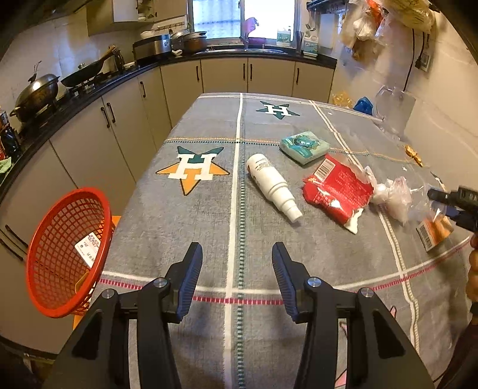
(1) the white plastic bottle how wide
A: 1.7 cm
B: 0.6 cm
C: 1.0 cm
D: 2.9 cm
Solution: D: 2.9 cm
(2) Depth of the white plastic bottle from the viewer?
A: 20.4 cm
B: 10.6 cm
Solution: A: 20.4 cm
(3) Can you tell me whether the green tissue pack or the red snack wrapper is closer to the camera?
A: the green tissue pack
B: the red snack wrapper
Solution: B: the red snack wrapper
